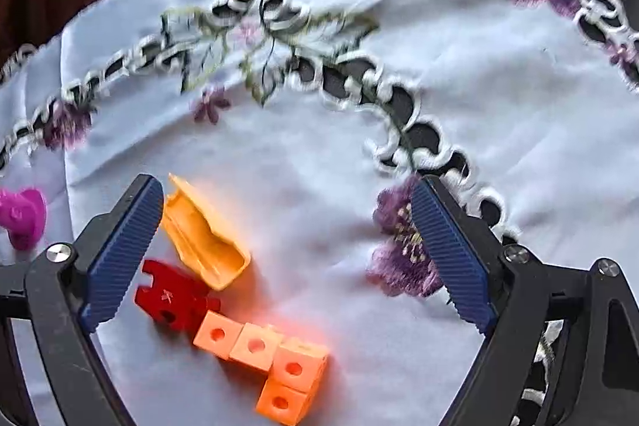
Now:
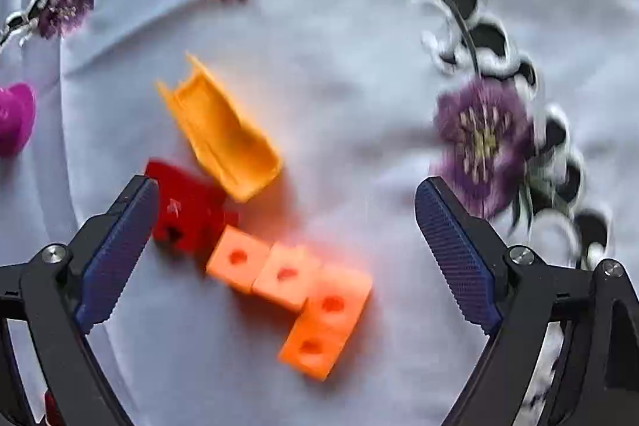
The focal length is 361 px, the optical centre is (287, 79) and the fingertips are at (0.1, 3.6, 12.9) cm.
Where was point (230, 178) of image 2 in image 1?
[209, 270]
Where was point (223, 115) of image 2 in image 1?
[201, 225]
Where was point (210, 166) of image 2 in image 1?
[192, 263]
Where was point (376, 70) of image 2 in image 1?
[325, 176]
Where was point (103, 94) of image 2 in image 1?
[105, 202]
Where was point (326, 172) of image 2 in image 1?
[286, 266]
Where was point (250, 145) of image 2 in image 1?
[223, 247]
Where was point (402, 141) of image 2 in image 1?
[349, 235]
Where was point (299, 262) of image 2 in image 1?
[266, 336]
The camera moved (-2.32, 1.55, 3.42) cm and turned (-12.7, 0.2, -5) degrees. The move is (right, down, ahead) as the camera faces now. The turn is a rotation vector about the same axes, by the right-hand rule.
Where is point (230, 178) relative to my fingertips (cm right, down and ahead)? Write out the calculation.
In image 1: (209, 270)
Lens distortion: too large to triangulate
Estimated depth ≈ 13.9 cm
Right of the camera = (x - centre x) * depth / focal length = (230 - 287) * 13.9 / 361 = -2.2 cm
Down from the camera = (y - centre y) * depth / focal length = (178 - 79) * 13.9 / 361 = 3.8 cm
Offset = (right, down, depth) - fingertips = (-2.2, 3.8, 13.9) - (0.1, 3.6, 12.9) = (-2.3, 0.2, 1.0) cm
If I closed now, would that point be between the fingertips? maybe
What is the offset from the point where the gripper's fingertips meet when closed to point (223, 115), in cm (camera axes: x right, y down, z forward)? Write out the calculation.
In image 1: (201, 225)
Lens distortion: too large to triangulate
Estimated depth ≈ 15.4 cm
Right of the camera = (x - centre x) * depth / focal length = (223 - 287) * 15.4 / 361 = -2.7 cm
Down from the camera = (y - centre y) * depth / focal length = (115 - 79) * 15.4 / 361 = 1.5 cm
Offset = (right, down, depth) - fingertips = (-2.7, 1.5, 15.4) - (0.1, 3.6, 12.9) = (-2.8, -2.1, 2.5) cm
If I closed now, would that point be between the fingertips? no
